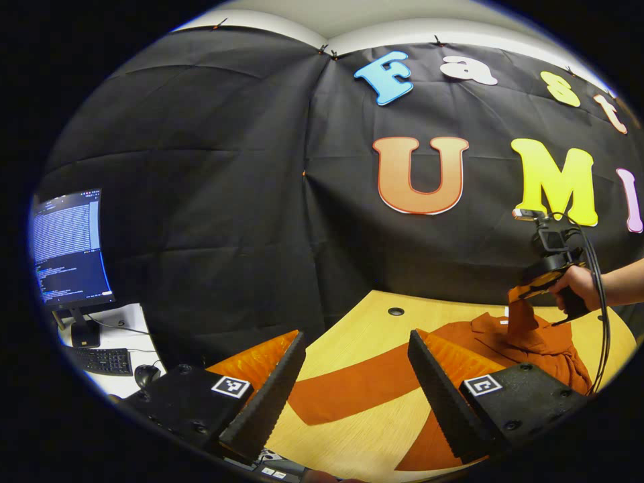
the pale wooden table at <361, 322>-the rust-orange long-sleeved garment at <402, 376> closer to camera ... the rust-orange long-sleeved garment
measured depth of the point at <267, 180> ... 0.748 m
the point at <294, 198> camera range ... 0.814 m
the point at <397, 380> depth ... 0.315 m
depth to the point at <217, 159> ... 0.650 m
the point at <394, 123> camera range ... 0.660 m
